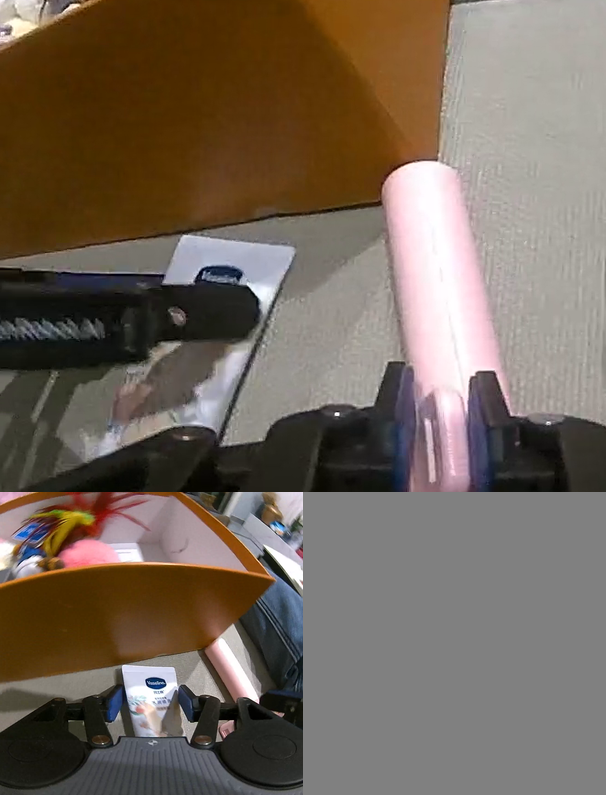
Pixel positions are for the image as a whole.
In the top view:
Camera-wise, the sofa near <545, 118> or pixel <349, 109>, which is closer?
The nearer one is pixel <349, 109>.

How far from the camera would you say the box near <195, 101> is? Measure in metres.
It's roughly 0.207 m from the lens.

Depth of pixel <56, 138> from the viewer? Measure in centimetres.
Somewhere near 24.1 cm.

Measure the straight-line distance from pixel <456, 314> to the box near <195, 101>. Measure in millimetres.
Around 101 mm.

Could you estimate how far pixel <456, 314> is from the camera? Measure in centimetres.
Maybe 16.9 cm.

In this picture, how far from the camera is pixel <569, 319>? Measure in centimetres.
I'd say 19.8 cm.

